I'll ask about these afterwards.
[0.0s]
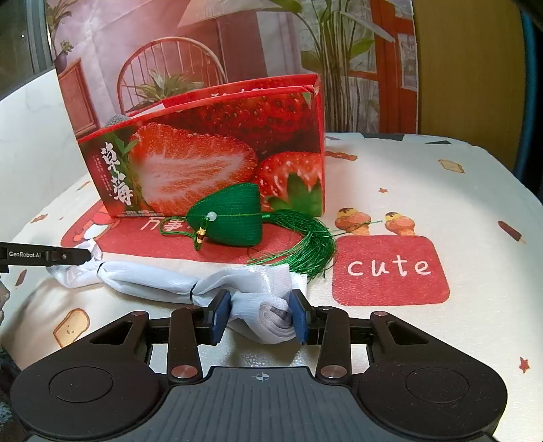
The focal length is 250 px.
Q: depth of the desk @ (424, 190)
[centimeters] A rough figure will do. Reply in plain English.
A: The desk @ (424, 190) has a depth from the camera of 27 cm.
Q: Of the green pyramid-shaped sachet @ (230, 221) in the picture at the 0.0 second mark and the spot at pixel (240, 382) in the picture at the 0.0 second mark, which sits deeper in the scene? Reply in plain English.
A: Of the green pyramid-shaped sachet @ (230, 221) in the picture at the 0.0 second mark and the spot at pixel (240, 382) in the picture at the 0.0 second mark, the more remote from the camera is the green pyramid-shaped sachet @ (230, 221) in the picture at the 0.0 second mark.
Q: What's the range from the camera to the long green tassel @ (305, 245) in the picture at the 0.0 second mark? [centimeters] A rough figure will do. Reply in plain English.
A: The long green tassel @ (305, 245) in the picture at the 0.0 second mark lies at roughly 22 cm from the camera.
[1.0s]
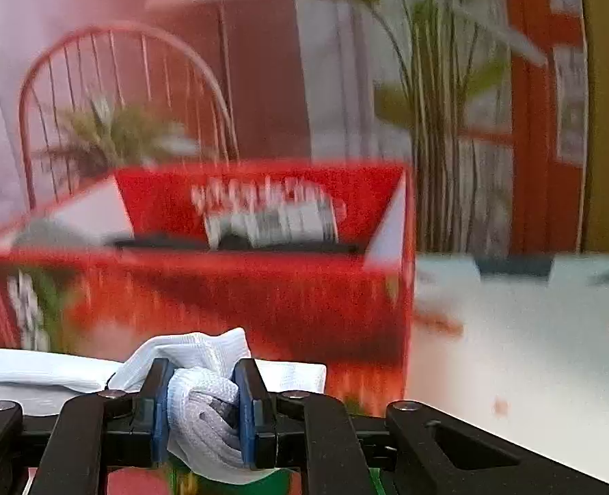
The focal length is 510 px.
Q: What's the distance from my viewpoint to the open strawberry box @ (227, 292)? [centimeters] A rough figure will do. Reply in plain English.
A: By my estimate, the open strawberry box @ (227, 292) is 27 cm from the camera.
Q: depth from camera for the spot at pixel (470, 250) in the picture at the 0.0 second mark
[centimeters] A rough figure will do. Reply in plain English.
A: The spot at pixel (470, 250) in the picture at the 0.0 second mark appears at a camera distance of 18 cm.
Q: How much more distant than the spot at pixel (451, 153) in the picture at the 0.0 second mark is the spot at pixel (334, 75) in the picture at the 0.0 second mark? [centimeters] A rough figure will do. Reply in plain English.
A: Compared with the spot at pixel (451, 153) in the picture at the 0.0 second mark, the spot at pixel (334, 75) in the picture at the 0.0 second mark is farther from the lens by 17 cm.
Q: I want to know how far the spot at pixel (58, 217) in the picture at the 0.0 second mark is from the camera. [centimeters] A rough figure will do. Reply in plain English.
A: The spot at pixel (58, 217) in the picture at the 0.0 second mark sits 40 cm from the camera.
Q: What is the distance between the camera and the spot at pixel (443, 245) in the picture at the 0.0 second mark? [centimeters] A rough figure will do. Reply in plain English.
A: The spot at pixel (443, 245) in the picture at the 0.0 second mark is at a depth of 19 cm.
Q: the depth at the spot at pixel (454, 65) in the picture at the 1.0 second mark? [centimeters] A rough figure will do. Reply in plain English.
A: The camera sees the spot at pixel (454, 65) in the picture at the 1.0 second mark at a depth of 63 cm.
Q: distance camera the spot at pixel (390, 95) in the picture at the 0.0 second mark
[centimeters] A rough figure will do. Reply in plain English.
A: The spot at pixel (390, 95) in the picture at the 0.0 second mark appears at a camera distance of 51 cm.
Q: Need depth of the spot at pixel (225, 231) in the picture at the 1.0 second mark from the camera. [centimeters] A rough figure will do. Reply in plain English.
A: Looking through the camera, the spot at pixel (225, 231) in the picture at the 1.0 second mark is about 51 cm away.
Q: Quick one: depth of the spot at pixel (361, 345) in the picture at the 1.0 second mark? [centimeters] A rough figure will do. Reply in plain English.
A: Relative to the camera, the spot at pixel (361, 345) in the picture at the 1.0 second mark sits at a depth of 27 cm.
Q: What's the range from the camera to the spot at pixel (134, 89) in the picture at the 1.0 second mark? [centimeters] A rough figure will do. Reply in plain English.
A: The z-distance from the camera to the spot at pixel (134, 89) in the picture at the 1.0 second mark is 74 cm.
